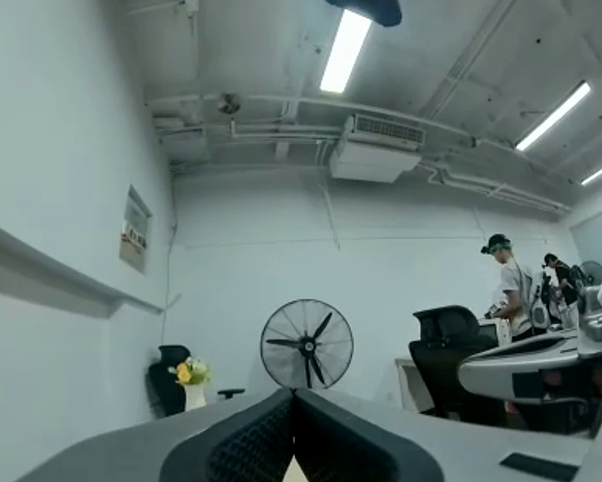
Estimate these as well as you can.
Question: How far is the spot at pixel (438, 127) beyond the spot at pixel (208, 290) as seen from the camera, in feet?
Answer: 2.4 feet

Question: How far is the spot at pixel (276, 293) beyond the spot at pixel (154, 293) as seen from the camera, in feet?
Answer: 2.0 feet

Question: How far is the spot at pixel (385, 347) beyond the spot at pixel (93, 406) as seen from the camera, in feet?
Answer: 4.9 feet

